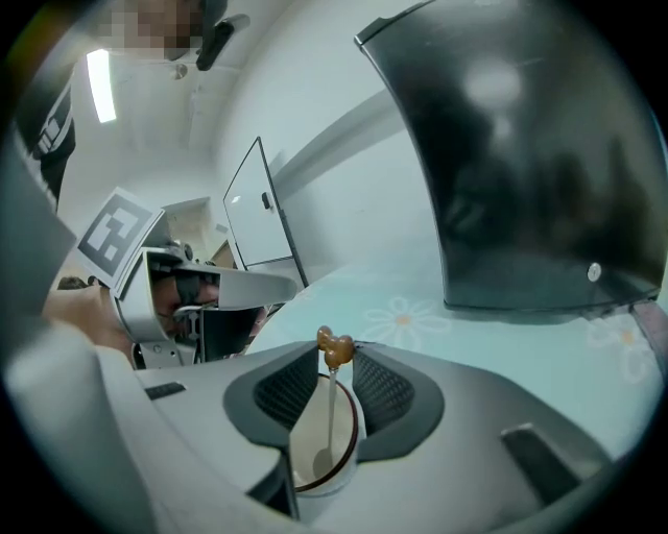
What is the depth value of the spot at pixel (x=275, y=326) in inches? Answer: approx. 15 inches
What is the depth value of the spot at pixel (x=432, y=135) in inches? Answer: approx. 5 inches
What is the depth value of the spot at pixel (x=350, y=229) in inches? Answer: approx. 40 inches
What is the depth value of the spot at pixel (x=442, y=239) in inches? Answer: approx. 7 inches
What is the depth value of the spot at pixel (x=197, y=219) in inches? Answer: approx. 180 inches
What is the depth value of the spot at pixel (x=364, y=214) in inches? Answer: approx. 36 inches
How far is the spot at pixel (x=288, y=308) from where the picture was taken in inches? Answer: approx. 18 inches
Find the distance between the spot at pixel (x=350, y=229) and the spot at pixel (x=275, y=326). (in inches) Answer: approx. 31 inches
